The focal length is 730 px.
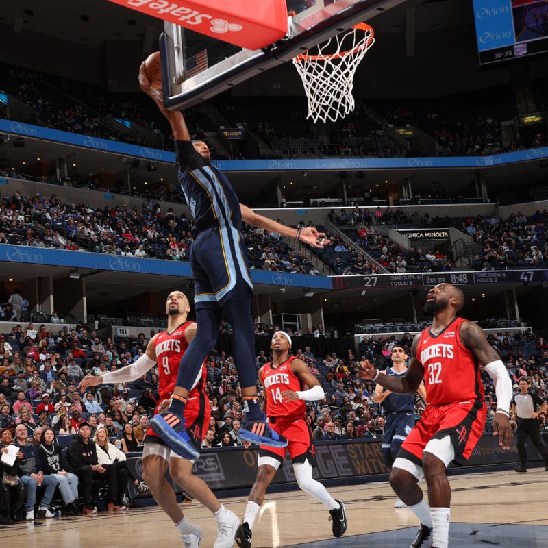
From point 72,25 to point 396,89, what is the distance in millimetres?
21188

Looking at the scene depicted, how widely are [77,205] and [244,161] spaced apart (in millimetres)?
10264

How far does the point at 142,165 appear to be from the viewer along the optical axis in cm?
3766

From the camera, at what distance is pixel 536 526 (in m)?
6.53

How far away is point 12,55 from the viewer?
129ft

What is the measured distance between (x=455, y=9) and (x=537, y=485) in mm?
37097

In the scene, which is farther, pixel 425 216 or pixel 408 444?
pixel 425 216

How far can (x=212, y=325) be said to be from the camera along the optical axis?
5.11 m

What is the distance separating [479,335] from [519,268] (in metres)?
33.1

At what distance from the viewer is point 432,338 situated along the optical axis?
588 centimetres

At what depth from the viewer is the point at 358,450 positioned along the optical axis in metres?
16.8

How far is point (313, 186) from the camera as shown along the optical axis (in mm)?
44531

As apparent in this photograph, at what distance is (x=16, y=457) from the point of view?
11219 millimetres

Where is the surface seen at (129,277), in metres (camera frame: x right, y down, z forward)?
(-6.26, 0.13, 31.89)

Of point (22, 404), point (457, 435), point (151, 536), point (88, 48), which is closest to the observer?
point (457, 435)

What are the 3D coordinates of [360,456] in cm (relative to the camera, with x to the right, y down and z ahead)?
(197, 415, 1670)

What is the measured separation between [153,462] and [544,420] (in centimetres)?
1854

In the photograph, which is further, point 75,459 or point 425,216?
point 425,216

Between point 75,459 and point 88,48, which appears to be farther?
point 88,48

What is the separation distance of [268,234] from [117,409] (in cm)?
2239

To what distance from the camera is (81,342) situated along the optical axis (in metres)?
23.6

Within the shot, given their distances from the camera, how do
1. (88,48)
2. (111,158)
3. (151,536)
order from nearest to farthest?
(151,536)
(111,158)
(88,48)

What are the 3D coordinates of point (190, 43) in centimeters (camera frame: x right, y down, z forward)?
(-58, -160, 510)
